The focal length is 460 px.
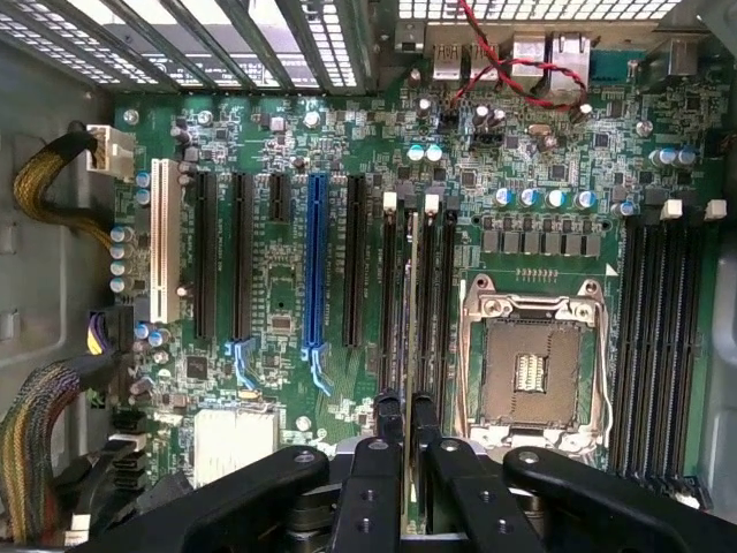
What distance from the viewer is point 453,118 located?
0.216 metres

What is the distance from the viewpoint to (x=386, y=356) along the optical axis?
0.795 ft

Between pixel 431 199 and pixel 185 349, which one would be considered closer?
pixel 431 199

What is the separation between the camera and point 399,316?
240 mm

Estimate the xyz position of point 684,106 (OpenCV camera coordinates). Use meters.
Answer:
(0.160, -0.088, 0.226)

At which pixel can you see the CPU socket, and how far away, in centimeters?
(530, 368), 23.8 centimeters

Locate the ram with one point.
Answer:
[411,334]

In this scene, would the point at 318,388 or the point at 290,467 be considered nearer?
the point at 290,467

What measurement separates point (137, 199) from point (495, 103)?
194 millimetres

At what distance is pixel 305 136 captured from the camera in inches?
9.46

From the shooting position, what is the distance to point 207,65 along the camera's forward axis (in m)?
0.208

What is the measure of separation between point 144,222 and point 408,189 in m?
0.143

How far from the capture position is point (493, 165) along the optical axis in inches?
9.21

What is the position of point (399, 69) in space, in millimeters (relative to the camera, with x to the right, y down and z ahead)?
(16, -110, 234)

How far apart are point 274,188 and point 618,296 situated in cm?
18.6

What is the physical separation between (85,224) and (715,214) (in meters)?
0.309

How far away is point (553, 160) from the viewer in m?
0.232

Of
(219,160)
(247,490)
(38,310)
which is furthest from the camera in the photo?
(219,160)

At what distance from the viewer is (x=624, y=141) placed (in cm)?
22.8
